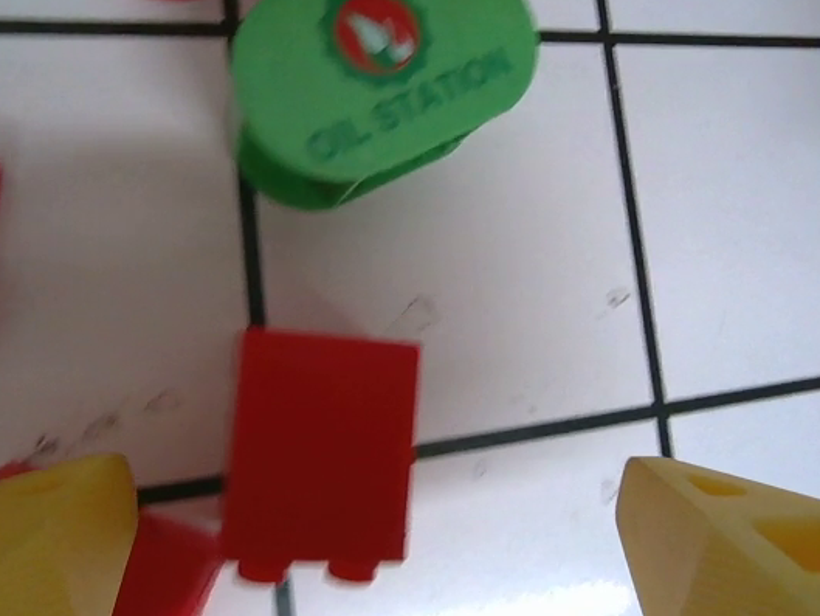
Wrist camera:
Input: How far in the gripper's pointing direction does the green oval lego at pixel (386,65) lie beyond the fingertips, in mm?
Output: 50
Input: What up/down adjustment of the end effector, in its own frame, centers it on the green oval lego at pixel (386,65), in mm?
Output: 54 up
